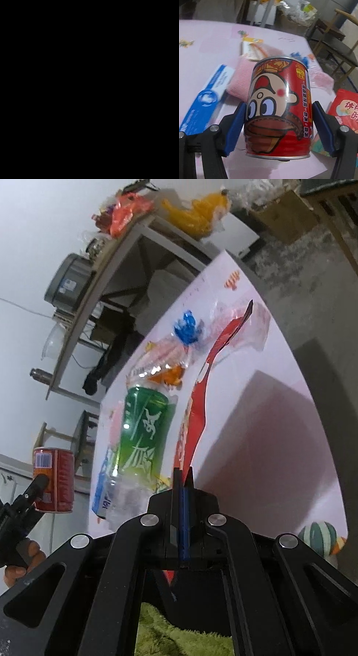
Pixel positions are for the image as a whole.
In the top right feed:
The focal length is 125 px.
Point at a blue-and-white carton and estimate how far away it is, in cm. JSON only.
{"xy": [206, 101], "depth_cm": 19.8}
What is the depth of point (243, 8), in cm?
133.9
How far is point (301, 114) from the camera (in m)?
0.087
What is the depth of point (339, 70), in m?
1.570
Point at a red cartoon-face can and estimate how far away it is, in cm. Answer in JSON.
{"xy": [279, 105], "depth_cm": 8.6}
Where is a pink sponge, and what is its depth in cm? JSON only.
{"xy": [242, 82], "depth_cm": 24.7}
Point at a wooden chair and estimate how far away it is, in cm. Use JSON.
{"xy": [340, 44], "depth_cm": 107.4}
